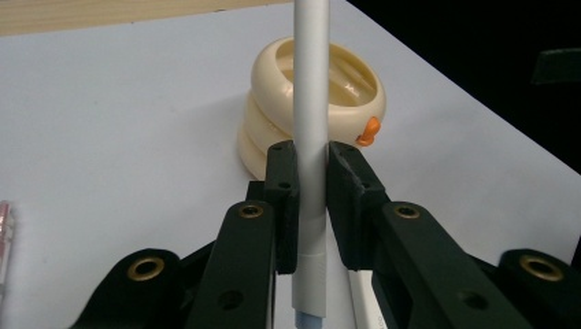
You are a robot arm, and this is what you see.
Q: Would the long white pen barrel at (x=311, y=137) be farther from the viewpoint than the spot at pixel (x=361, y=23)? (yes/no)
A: No
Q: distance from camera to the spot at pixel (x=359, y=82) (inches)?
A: Depth: 9.6 inches.
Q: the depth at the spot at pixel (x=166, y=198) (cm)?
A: About 22.6 centimetres from the camera.
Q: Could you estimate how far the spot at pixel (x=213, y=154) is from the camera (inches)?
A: Estimated at 10.3 inches.
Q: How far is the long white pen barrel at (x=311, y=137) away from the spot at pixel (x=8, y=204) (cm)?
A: That's roughly 21.3 centimetres.
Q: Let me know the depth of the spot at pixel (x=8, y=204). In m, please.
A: Around 0.189 metres.
